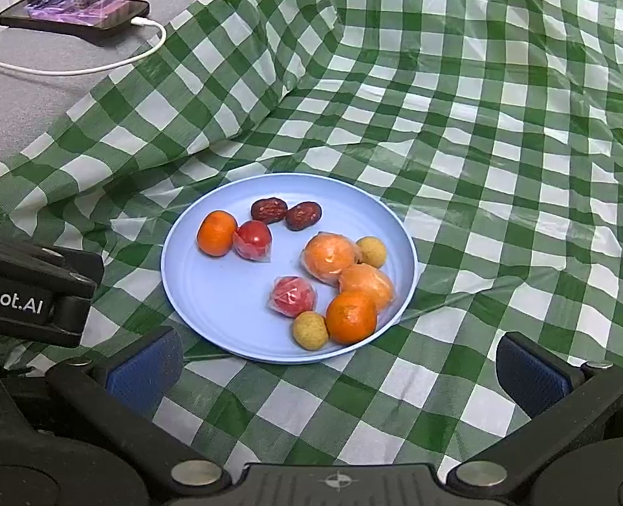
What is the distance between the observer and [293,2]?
0.573m

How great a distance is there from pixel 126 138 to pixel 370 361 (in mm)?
267

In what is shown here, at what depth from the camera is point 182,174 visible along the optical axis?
449mm

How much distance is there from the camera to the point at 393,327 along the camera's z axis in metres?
0.357

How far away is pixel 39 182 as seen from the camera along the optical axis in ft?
0.966

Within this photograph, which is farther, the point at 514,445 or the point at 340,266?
the point at 340,266

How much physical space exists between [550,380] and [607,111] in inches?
22.49

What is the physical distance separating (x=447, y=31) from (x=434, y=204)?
301mm

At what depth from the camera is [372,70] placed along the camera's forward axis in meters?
0.637

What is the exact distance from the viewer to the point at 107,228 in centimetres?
40.2

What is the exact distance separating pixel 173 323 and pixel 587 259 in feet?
1.195

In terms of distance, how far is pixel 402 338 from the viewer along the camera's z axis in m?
0.350

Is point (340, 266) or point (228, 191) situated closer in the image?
point (340, 266)

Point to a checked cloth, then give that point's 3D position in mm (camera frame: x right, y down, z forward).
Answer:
(571, 97), at (329, -194, 529)

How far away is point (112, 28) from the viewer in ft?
1.209

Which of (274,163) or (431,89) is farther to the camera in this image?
(431,89)

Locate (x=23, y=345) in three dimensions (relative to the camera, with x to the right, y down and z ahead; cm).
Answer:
(-21.8, 7.3, 31.6)

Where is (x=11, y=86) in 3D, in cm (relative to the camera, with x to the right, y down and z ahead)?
(-24.5, -12.8, 32.0)
